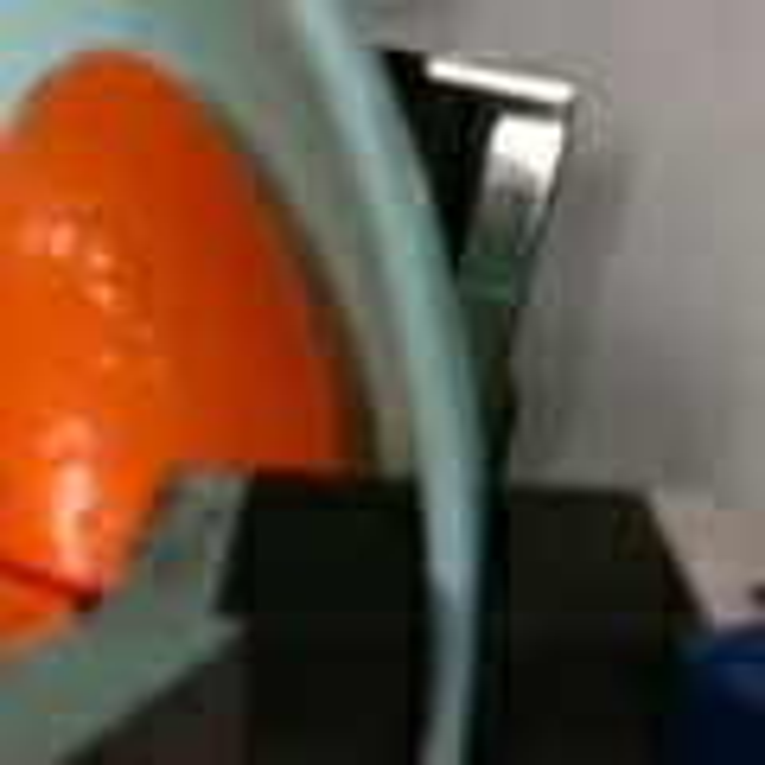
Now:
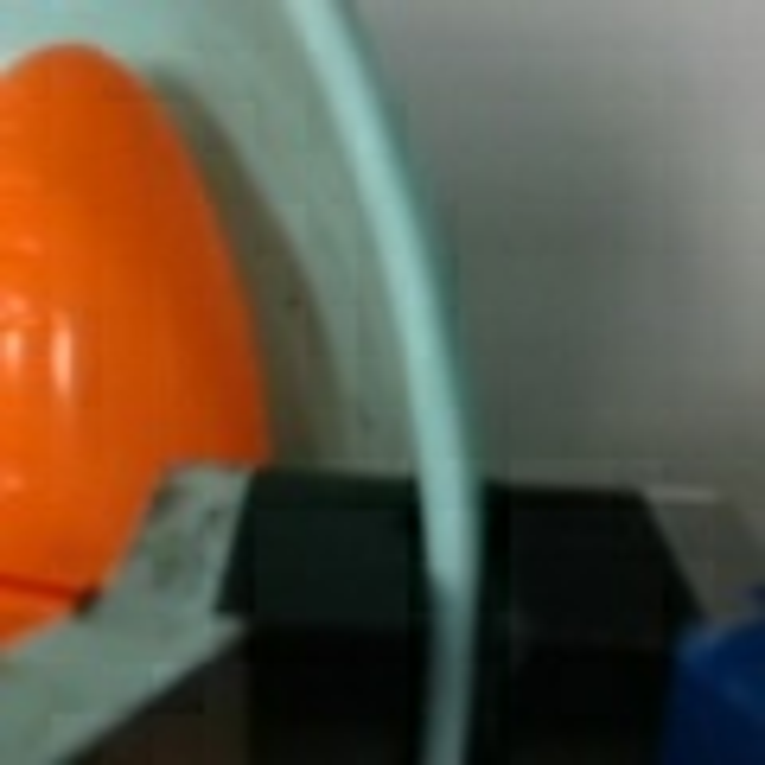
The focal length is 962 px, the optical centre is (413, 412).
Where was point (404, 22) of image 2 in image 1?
out of view
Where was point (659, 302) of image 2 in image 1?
out of view
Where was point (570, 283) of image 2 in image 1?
out of view
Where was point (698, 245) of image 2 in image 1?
out of view
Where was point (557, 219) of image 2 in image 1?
out of view
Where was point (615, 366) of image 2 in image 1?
out of view
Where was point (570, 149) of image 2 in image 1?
out of view
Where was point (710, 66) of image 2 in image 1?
out of view
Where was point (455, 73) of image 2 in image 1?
out of view
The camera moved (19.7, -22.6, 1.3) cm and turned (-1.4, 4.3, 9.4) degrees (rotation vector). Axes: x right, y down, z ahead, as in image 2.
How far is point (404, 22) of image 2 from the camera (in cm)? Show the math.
Match in image 1: out of view, so can't triangulate
Depth ≈ 15.7 cm
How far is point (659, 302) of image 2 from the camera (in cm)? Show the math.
Match in image 1: out of view, so can't triangulate
Depth ≈ 15.6 cm
